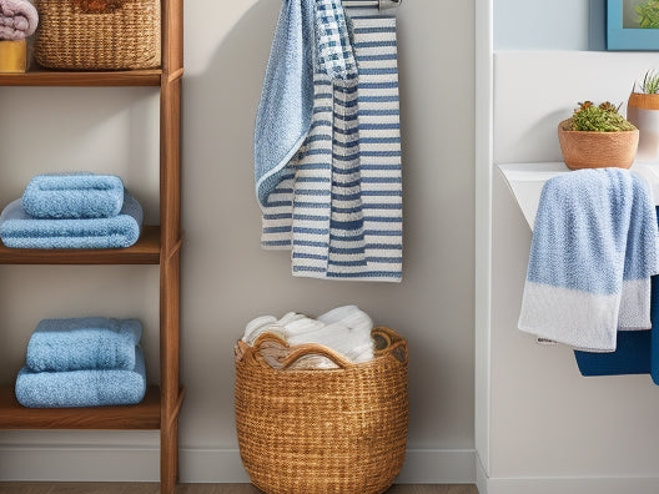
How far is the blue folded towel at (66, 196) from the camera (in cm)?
253.1
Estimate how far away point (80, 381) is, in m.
2.570
